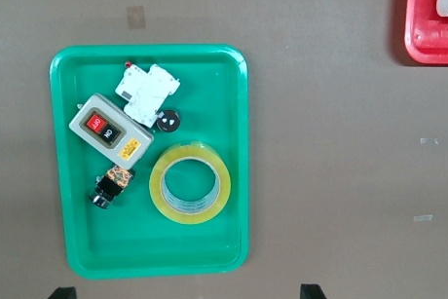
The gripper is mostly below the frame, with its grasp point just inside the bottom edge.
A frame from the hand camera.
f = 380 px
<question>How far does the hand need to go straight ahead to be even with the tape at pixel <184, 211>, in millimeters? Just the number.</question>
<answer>356</answer>
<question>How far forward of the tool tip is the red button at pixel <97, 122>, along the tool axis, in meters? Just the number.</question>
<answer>0.327</answer>
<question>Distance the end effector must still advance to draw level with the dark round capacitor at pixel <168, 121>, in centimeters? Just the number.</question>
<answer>33.7</answer>
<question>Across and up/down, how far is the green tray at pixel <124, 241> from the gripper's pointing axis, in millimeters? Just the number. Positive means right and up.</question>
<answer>(-128, -111)</answer>
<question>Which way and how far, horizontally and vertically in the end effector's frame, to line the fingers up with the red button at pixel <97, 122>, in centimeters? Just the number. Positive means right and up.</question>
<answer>(-14.0, 7.0)</answer>
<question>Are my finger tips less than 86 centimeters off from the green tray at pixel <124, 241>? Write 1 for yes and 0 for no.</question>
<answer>1</answer>
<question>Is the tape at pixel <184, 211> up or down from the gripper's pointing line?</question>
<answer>down</answer>
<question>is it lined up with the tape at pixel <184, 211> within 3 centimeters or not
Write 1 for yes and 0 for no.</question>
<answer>0</answer>
